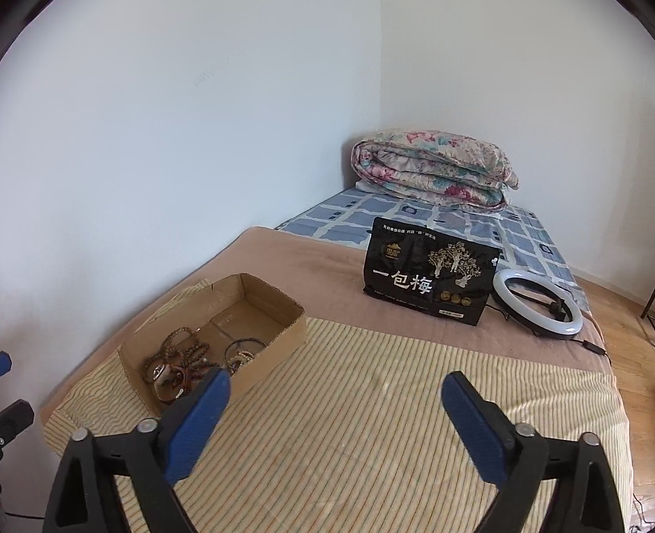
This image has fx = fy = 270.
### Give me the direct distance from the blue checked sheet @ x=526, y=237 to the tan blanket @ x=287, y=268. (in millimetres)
947

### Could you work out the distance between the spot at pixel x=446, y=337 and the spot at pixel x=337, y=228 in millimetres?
506

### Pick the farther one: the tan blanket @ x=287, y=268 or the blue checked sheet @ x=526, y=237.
blue checked sheet

